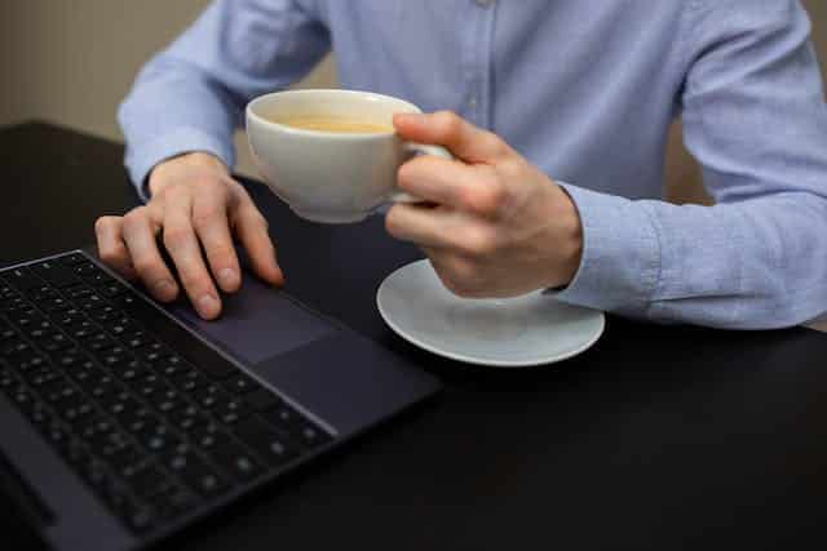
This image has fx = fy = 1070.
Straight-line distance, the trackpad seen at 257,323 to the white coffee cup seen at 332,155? Just about 12.5cm.
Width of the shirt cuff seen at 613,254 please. 7.9cm, roughly.
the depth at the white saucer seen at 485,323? The camera is 70.8cm from the white saucer seen at 485,323.
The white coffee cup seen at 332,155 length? I make the white coffee cup seen at 332,155 about 12.4cm.
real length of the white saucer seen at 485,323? I make the white saucer seen at 485,323 about 14.7cm.
